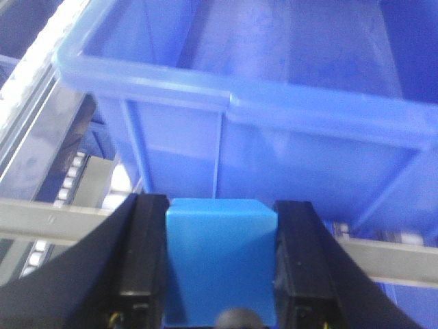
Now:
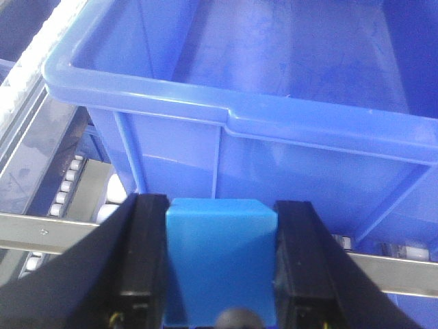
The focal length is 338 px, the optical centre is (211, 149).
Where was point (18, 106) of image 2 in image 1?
[25, 100]
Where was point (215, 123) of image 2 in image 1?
[216, 110]
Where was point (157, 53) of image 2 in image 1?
[160, 47]
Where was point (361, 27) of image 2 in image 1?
[359, 23]
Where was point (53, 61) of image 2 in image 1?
[62, 51]
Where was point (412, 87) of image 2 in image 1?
[409, 81]
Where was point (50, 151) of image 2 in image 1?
[56, 141]
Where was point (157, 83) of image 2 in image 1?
[162, 71]
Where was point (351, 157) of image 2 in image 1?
[348, 144]
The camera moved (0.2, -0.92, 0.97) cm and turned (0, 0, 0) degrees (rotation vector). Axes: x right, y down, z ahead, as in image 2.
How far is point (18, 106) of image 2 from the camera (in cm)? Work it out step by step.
Match in image 1: (25, 100)
Lens distortion: small
With the camera's turn undone = (25, 100) rotated by (0, 0, 0) degrees = (25, 100)
Disparity in x = 25 - 18 = 7 px, too small to triangulate
Depth by eye ≈ 43.4 cm
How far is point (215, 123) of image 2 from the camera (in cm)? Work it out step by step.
Match in image 1: (216, 110)
Lens distortion: small
With the camera's turn undone = (216, 110) rotated by (0, 0, 0) degrees = (216, 110)
Disparity in y = 110 - 123 = -13 px
Pixels from centre = 110 - 149 = -39 px
Depth = (focal length · move down - pixels from centre · move ahead) / disparity = (338 · (-0.92) - (-39) · 0.97) / (-13) = (-310.96 - (-37.83)) / (-13) = -273.13 / (-13) = 21.0 cm
